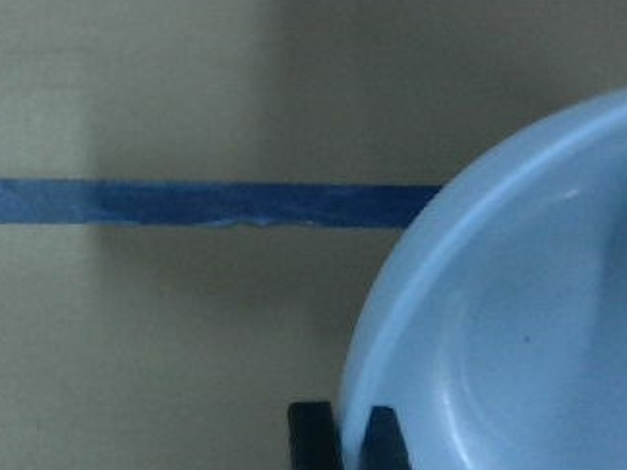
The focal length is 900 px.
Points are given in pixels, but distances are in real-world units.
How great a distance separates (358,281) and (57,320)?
0.229ft

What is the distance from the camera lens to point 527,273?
0.639 ft

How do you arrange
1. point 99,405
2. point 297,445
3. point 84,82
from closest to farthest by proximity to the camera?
point 297,445, point 84,82, point 99,405

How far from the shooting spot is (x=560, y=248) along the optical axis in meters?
0.194

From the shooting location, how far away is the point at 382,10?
0.193m

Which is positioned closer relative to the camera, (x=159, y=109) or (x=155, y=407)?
(x=159, y=109)

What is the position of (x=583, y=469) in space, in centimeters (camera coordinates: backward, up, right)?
(-20.7, -5.1, 5.9)

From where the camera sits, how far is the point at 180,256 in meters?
0.202

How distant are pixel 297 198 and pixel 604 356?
0.075 m

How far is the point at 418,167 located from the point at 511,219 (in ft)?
0.087

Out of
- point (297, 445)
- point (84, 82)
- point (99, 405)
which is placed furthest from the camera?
point (99, 405)

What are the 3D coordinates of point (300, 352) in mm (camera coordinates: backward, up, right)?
(-213, -28, -3)

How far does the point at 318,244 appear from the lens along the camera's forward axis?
0.206 m

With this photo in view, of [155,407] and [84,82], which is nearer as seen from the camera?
[84,82]

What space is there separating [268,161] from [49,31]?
0.055 m

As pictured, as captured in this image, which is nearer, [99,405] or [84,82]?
[84,82]

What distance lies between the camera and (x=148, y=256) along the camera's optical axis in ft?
0.660

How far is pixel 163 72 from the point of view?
7.47 inches

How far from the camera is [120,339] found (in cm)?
20.6

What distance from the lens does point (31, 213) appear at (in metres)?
0.194

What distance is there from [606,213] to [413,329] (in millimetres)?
46

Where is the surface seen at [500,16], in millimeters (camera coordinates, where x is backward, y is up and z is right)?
(-197, 48, 41)

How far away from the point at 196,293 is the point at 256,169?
32mm
